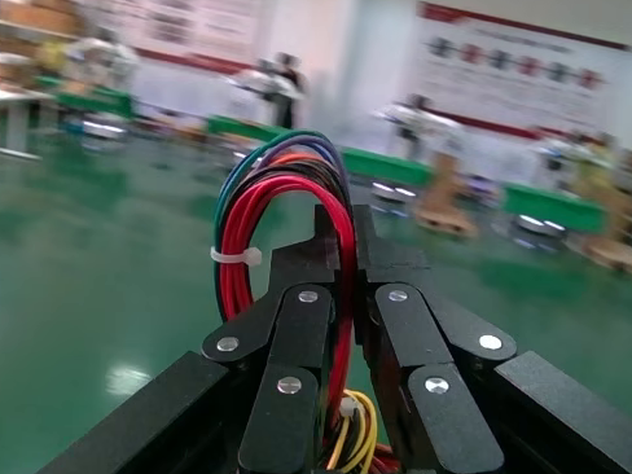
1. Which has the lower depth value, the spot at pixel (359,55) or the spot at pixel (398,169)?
The spot at pixel (398,169)
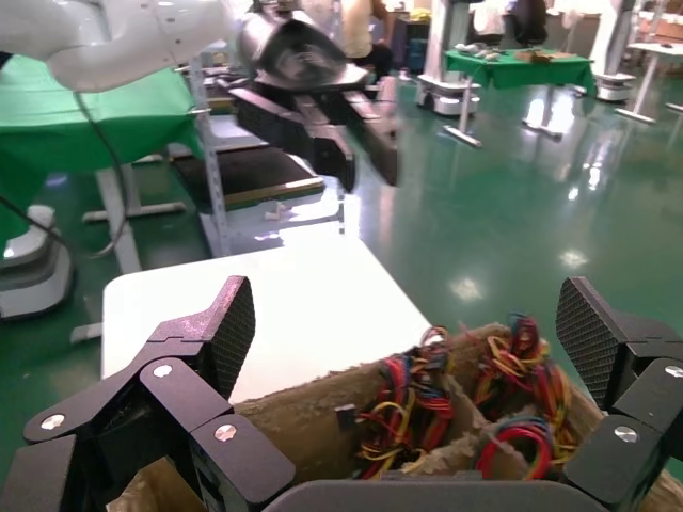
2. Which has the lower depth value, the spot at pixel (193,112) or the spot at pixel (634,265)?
The spot at pixel (193,112)
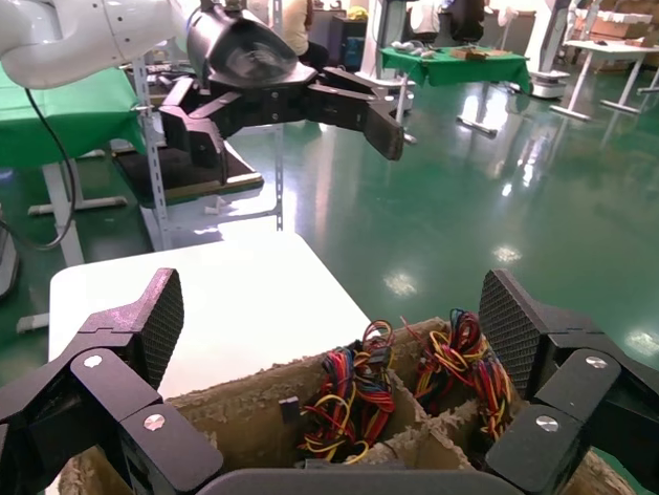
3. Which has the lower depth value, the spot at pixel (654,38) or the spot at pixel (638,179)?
The spot at pixel (638,179)
